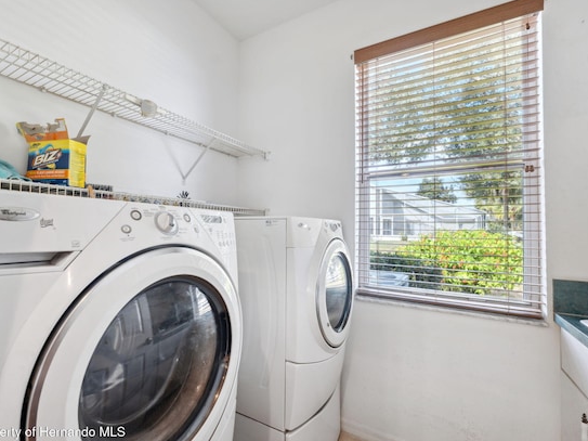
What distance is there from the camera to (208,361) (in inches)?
33.6

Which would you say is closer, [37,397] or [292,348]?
[37,397]

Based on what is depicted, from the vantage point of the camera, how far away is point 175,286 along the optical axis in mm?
748

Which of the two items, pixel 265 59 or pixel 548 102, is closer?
pixel 548 102

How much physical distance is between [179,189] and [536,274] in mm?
1981

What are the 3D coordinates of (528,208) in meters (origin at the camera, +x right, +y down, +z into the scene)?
(1.14, -0.06, 1.46)

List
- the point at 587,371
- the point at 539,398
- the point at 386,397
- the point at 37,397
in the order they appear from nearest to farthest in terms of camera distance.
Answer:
the point at 37,397, the point at 587,371, the point at 539,398, the point at 386,397

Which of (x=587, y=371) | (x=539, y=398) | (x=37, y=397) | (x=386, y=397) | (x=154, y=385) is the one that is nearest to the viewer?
(x=37, y=397)

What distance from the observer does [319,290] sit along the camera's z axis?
4.18 feet

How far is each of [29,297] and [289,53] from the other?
84.9 inches

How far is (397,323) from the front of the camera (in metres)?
1.66

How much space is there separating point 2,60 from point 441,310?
2191mm

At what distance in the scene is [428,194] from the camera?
5.48 feet

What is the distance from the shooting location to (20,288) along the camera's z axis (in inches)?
18.1

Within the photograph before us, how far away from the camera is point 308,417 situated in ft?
4.26

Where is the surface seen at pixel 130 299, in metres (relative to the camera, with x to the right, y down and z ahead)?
(-0.36, 0.17, 0.60)

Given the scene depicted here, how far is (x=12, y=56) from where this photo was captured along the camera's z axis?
0.99m

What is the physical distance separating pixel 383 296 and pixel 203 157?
4.90 ft

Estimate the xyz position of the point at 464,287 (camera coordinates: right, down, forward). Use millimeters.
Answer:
(895, 357, 1564)

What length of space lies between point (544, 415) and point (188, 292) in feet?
5.58

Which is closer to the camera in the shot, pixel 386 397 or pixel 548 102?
pixel 548 102

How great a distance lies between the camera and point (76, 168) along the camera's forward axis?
1004mm

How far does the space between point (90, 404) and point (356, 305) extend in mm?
1440
